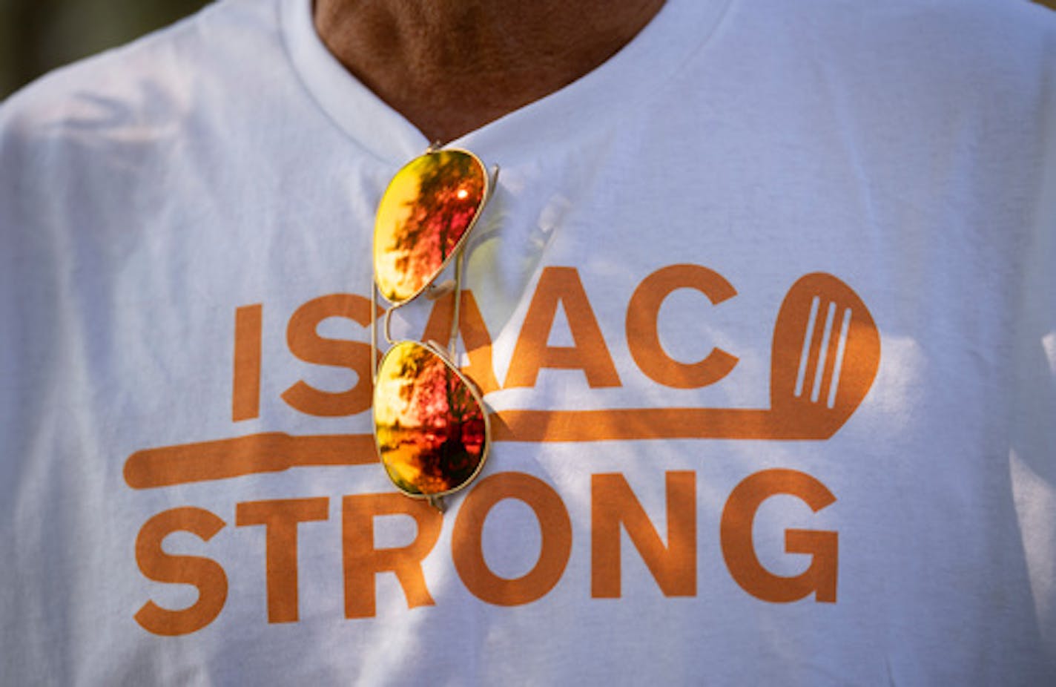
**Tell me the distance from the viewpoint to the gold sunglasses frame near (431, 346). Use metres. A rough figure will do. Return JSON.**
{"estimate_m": 0.70}

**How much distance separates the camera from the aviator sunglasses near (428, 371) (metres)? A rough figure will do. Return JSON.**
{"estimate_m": 0.70}

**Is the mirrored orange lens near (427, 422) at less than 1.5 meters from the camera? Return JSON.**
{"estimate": true}

